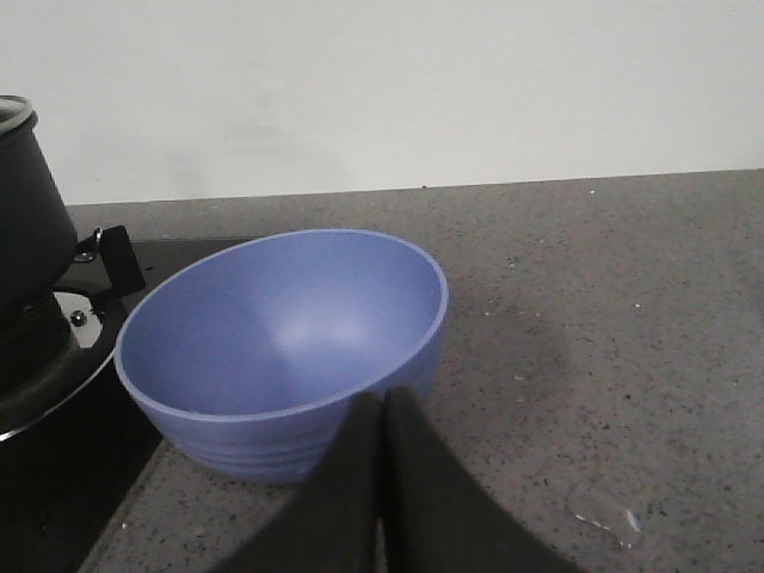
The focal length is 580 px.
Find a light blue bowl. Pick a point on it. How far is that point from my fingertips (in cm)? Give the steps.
Where the fingertips would meet: pixel (389, 432), depth ≈ 11.7 cm
Light blue bowl: pixel (245, 357), depth ≈ 31.9 cm
Ahead = object depth - fingertip depth = 31.9 - 11.7 = 20.2 cm
Right of the fingertips ≈ -7.8 cm
Down from the fingertips ≈ 1.4 cm
Straight-line distance = √(ahead² + right² + down²) = √(20.2² + (-7.8)² + 1.4²) = 21.7 cm
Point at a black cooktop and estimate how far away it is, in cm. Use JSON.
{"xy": [69, 468], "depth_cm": 29.2}
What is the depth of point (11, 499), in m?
0.28
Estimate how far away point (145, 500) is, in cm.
27.2
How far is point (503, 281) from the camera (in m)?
0.40
